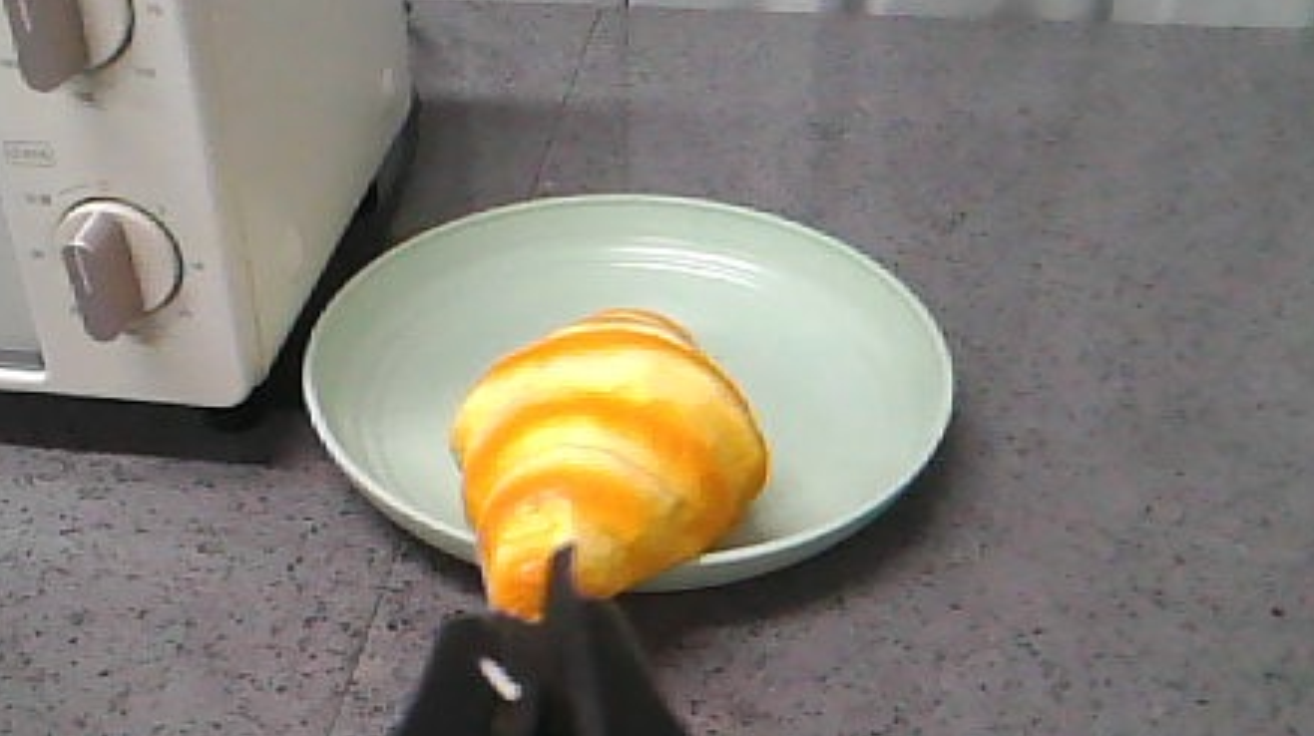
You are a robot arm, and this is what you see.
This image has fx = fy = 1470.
teleop here, will the bread fit between the pads at 3.7 centimeters open? no
